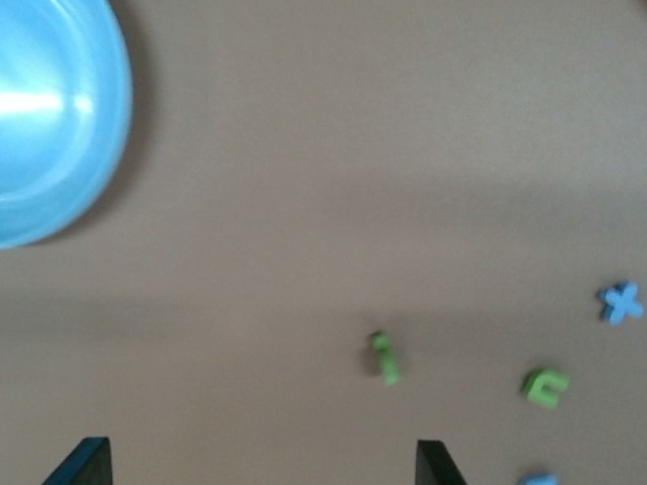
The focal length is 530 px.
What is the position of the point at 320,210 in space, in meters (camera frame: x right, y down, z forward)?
(-0.002, -0.021, 0.344)

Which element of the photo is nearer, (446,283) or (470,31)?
(470,31)

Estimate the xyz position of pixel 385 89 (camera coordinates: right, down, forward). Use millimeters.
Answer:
(38, -95, 334)

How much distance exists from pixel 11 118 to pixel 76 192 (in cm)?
6.2

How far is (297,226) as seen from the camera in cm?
34.5

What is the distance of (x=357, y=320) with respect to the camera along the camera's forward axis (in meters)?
0.360

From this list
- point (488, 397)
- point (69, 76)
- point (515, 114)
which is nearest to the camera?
point (69, 76)

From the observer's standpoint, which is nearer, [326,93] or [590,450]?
[326,93]

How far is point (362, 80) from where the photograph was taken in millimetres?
332

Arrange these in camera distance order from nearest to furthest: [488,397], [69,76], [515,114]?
[69,76]
[515,114]
[488,397]

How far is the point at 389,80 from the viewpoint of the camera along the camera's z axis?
33.3 centimetres

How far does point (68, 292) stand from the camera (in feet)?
1.126

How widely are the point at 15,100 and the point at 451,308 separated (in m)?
0.312

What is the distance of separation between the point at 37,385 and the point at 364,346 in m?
0.233

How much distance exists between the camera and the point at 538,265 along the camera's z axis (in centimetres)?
36.1

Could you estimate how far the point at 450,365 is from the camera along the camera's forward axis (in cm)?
37.0

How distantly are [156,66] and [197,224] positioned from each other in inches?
3.95

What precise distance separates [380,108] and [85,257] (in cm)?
21.5

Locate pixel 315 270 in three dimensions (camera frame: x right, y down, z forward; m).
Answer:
(-0.006, 0.019, 0.351)

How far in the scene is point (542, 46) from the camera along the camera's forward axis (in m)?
0.336

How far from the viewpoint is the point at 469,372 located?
0.372m

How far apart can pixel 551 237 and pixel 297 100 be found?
0.625ft

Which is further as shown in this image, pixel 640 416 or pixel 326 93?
pixel 640 416
